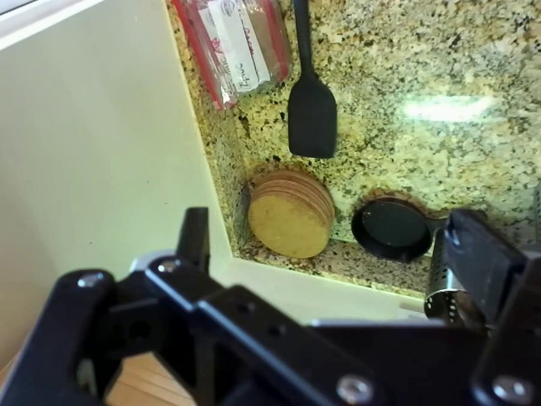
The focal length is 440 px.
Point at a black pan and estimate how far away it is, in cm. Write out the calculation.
Pixel: (392, 229)
Endpoints: (352, 220), (432, 238)
Span in pixels = sqrt((432 - 352)**2 + (238 - 220)**2) = 82 px
Real span ~ 16.2 cm
Depth = focal length * real span / span in pixels = 440 * 16.2 / 82 = 86.9 cm
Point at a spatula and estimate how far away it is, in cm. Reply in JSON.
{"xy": [312, 118], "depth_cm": 83.2}
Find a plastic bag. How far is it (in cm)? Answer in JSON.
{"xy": [241, 46], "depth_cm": 72.0}
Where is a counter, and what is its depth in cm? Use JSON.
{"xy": [400, 62], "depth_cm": 70.9}
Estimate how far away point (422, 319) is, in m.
0.83
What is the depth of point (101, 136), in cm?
64.2
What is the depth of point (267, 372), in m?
0.08
